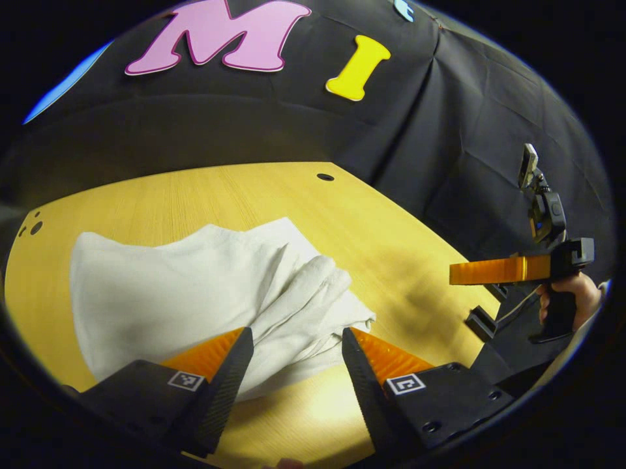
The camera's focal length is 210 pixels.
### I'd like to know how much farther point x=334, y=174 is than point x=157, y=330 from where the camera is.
roughly 0.508 meters

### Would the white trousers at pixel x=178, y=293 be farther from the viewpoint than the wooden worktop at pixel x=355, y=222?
no

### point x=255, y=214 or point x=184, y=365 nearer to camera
point x=184, y=365

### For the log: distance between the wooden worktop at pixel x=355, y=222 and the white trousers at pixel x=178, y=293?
roughly 0.352 meters

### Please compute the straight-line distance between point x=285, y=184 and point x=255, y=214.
roughly 0.167 meters

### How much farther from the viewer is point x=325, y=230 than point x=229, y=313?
roughly 0.183 meters

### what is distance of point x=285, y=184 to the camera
roughly 0.488 meters

